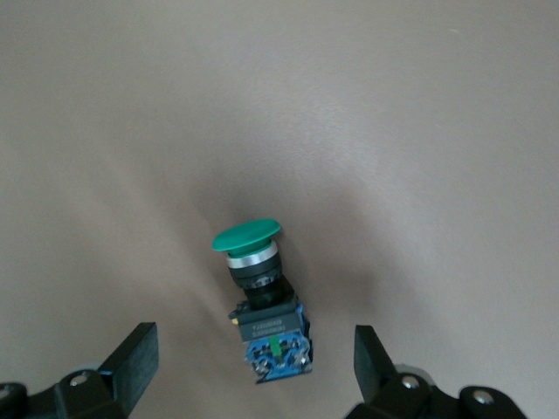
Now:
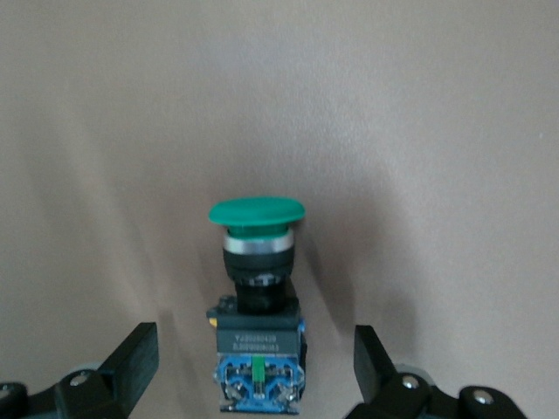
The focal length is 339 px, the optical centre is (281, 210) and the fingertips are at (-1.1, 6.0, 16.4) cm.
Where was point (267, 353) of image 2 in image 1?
[278, 333]
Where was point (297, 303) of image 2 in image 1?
[293, 293]
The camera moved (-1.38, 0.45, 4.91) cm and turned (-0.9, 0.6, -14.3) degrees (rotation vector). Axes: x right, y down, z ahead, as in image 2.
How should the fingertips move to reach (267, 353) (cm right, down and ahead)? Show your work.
Same point in image 1: (278, 333)
Lens distortion: small
Without the rotation = (278, 333) rotated by (0.9, -0.6, 14.3) degrees = (245, 322)
Shift in y = 322 - 353 = -31 px
Pixels from centre = 322 - 210 = 112 px
Depth = (focal length * move down - pixels from centre * move ahead) / shift = (339 * 0.45 - 112 * 4.91) / (-31) = (152.55 - 549.92) / (-31) = -397.37 / (-31) = 12.8 cm
Right of the camera = (x - centre x) * depth / focal length = (267 - 281) * 12.8 / 339 = -0.5 cm
Down from the camera = (y - centre y) * depth / focal length = (353 - 210) * 12.8 / 339 = 5.4 cm
Offset = (right, down, depth) - fingertips = (-0.5, 5.4, 12.8) - (-1.1, 6.0, 16.4) = (0.6, -0.6, -3.6) cm
Between the fingers? maybe
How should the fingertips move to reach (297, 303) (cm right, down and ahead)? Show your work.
Same point in image 1: (293, 293)
Lens distortion: small
Without the rotation = (293, 293) rotated by (0.9, -0.6, 14.3) degrees = (269, 287)
Shift in x = 269 - 297 = -28 px
Pixels from centre = 269 - 281 = -12 px
Depth = (focal length * move right - pixels from centre * move ahead) / shift = (339 * (-1.38) - (-12) * 4.91) / (-28) = (-467.82 - (-58.92)) / (-28) = -408.9 / (-28) = 14.6 cm
Right of the camera = (x - centre x) * depth / focal length = (297 - 281) * 14.6 / 339 = 0.7 cm
Down from the camera = (y - centre y) * depth / focal length = (303 - 210) * 14.6 / 339 = 4.0 cm
Offset = (right, down, depth) - fingertips = (0.7, 4.0, 14.6) - (-1.1, 6.0, 16.4) = (1.8, -2.0, -1.8) cm
Between the fingers? no
